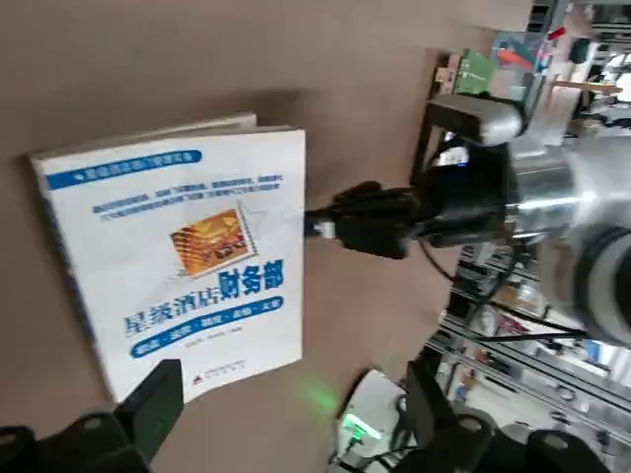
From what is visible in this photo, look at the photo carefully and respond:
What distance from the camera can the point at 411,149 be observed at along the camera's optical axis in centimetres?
65.0

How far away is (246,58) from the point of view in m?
0.308

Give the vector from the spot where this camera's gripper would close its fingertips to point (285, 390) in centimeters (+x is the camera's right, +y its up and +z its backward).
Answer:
(-3.9, -16.9, -40.8)

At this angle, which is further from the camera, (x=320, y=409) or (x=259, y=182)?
(x=320, y=409)

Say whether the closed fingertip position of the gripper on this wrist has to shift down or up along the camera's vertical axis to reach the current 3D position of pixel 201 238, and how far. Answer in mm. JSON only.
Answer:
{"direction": "up", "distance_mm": 53}

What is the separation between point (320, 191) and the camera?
0.464 metres

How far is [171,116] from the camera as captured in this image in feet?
0.887

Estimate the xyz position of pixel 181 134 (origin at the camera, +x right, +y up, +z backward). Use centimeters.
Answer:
(-9.1, 7.3, -25.7)

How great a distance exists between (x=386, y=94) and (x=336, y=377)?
1.660ft

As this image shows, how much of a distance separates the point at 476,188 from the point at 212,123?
219mm

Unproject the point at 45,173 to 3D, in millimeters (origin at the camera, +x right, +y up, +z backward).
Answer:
(-147, 37, -205)

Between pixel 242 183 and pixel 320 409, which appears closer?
pixel 242 183

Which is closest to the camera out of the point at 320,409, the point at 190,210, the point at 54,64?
the point at 54,64

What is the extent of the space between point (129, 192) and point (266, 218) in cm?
10.5

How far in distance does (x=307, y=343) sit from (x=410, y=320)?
1.790 ft

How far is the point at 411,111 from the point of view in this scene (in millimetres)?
599

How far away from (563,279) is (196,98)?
0.331 metres

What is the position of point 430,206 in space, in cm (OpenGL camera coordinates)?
(9.5, 3.0, -31.9)

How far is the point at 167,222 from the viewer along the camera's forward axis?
25.5cm

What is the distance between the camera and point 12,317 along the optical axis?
0.746 ft

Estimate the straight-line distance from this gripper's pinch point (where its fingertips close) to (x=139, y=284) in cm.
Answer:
15.4

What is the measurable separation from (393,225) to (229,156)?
0.482ft

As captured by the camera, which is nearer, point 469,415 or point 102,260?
point 469,415

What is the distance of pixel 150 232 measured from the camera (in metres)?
0.250

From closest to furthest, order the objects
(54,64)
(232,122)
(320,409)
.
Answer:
(54,64) < (232,122) < (320,409)

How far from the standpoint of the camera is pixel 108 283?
0.247m

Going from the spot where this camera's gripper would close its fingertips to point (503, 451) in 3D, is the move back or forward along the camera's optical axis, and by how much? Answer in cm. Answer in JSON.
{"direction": "back", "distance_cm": 6.3}
